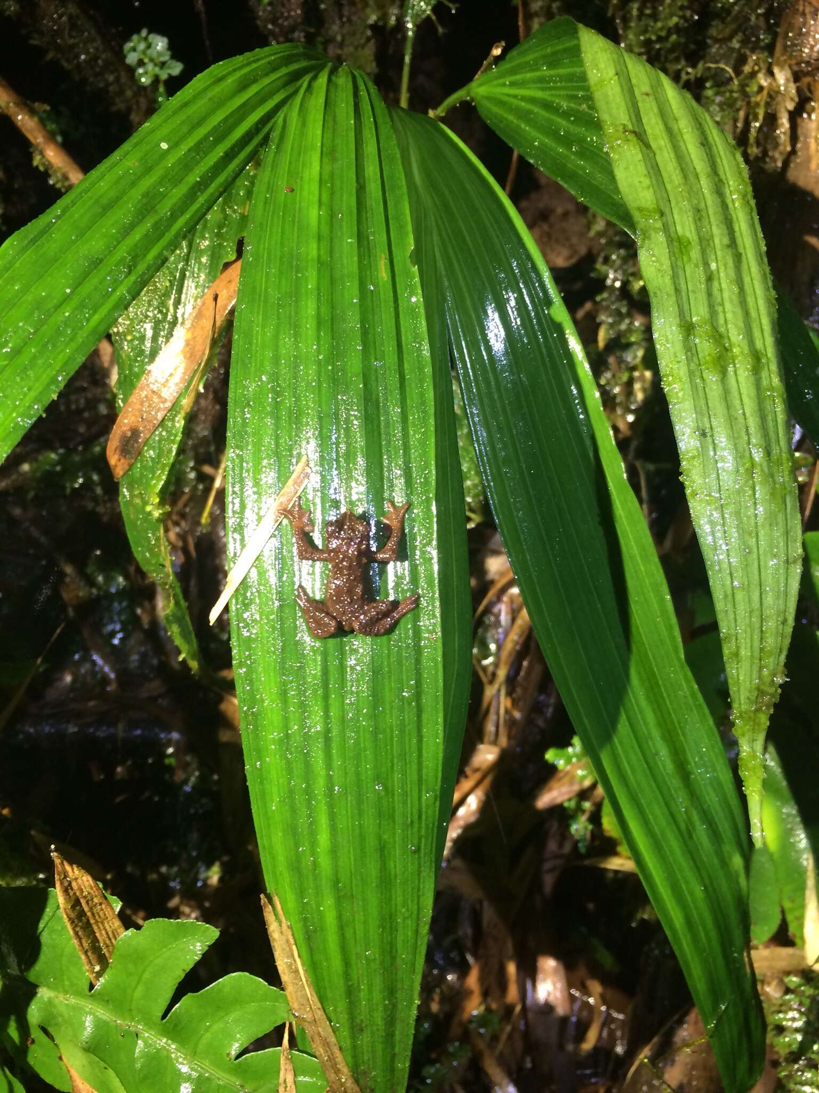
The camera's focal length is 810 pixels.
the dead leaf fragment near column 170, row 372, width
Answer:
1.0 cm
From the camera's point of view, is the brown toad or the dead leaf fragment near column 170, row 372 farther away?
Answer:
the dead leaf fragment
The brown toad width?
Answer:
2.3 cm
